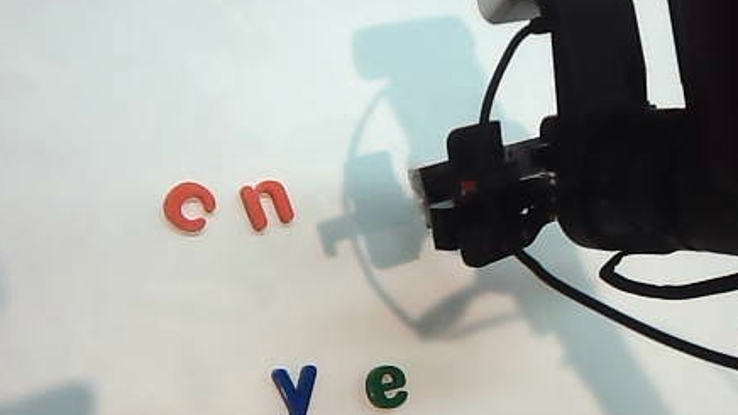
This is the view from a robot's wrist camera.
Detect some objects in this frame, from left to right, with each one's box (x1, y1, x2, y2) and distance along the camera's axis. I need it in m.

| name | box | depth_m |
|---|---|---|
| red letter c | [162, 181, 215, 234] | 0.385 |
| red letter n | [240, 180, 295, 232] | 0.400 |

